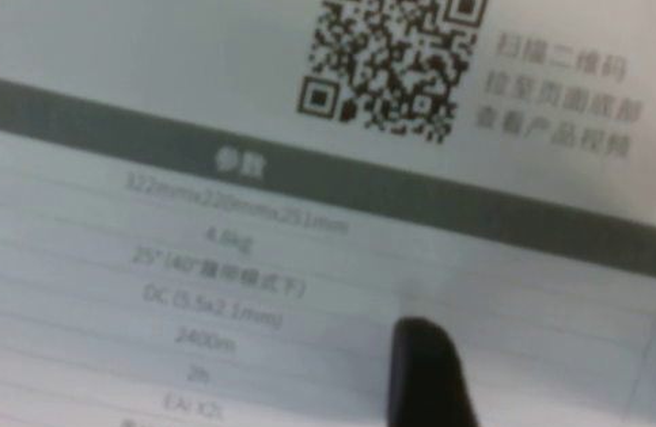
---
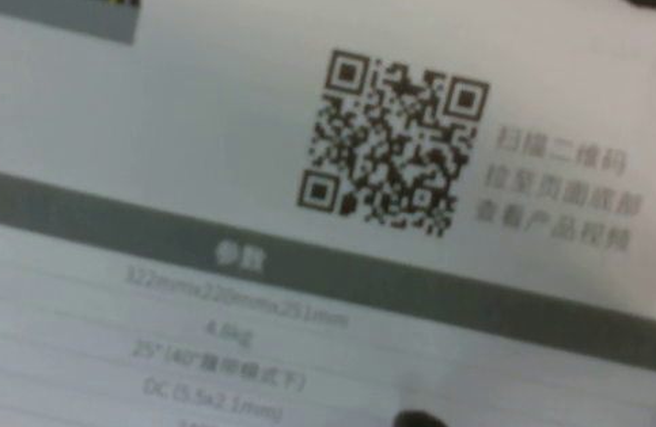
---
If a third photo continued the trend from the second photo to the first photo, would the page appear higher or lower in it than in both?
higher
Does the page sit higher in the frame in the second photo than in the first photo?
no
